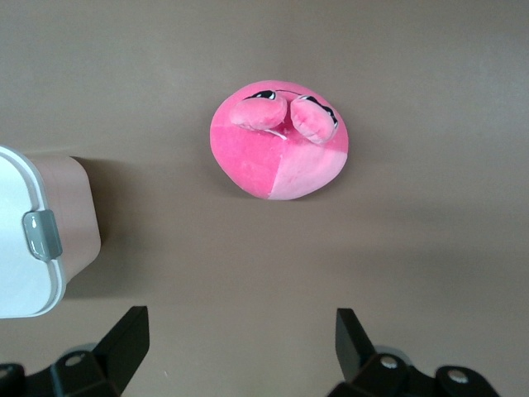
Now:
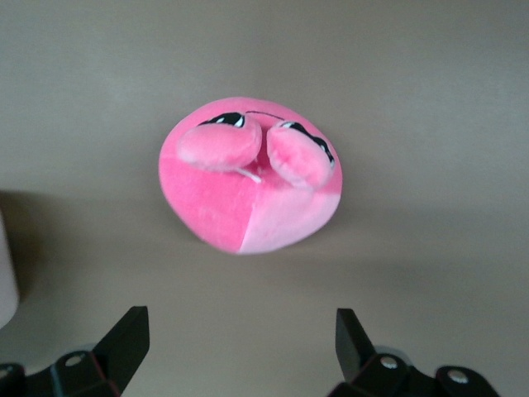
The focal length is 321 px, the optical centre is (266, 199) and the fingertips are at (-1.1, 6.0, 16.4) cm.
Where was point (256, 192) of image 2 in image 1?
[283, 147]
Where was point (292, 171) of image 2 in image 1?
[307, 128]
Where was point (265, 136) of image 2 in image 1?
[289, 105]
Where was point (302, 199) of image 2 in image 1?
[316, 153]
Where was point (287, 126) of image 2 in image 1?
[304, 98]
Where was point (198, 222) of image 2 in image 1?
[240, 173]
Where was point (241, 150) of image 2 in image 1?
[274, 114]
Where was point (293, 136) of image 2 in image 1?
[308, 104]
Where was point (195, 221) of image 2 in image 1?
[238, 172]
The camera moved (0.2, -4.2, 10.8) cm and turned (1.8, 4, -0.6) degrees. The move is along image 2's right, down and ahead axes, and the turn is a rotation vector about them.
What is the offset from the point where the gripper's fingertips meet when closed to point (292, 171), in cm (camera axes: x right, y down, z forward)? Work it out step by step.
In image 1: (307, 128)
Lens distortion: small
Corrected for the turn = (307, 128) rotated by (-1.8, -4, 0.6) degrees = (285, 139)
Disparity in y = 139 - 171 = -32 px
Pixels from centre = 139 - 199 = -60 px
Depth = (focal length · move down - pixels from centre · move ahead) / disparity = (321 · (-4.2) - (-60) · 10.8) / (-32) = (-1348.2 - (-648)) / (-32) = -700.2 / (-32) = 21.9 cm
Right of the camera = (x - centre x) · depth / focal length = (292 - 266) · 21.9 / 321 = 1.8 cm
Down from the camera = (y - centre y) · depth / focal length = (171 - 199) · 21.9 / 321 = -1.9 cm
Offset = (right, down, depth) - fingertips = (1.8, -1.9, 21.9) - (-1.1, 6.0, 16.4) = (2.9, -7.9, 5.5) cm
Would closing now pinch that exact spot? no
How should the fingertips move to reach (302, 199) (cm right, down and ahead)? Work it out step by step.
In image 1: (316, 153)
Lens distortion: small
Corrected for the turn = (316, 153) rotated by (-1.8, -4, 0.6) degrees = (294, 164)
Disparity in y = 164 - 199 = -35 px
Pixels from centre = 164 - 199 = -35 px
Depth = (focal length · move down - pixels from centre · move ahead) / disparity = (321 · (-4.2) - (-35) · 10.8) / (-35) = (-1348.2 - (-378)) / (-35) = -970.2 / (-35) = 27.7 cm
Right of the camera = (x - centre x) · depth / focal length = (302 - 266) · 27.7 / 321 = 3.1 cm
Down from the camera = (y - centre y) · depth / focal length = (199 - 199) · 27.7 / 321 = 0.0 cm
Offset = (right, down, depth) - fingertips = (3.1, 0.0, 27.7) - (-1.1, 6.0, 16.4) = (4.2, -6.0, 11.3) cm
Would closing now pinch that exact spot? no
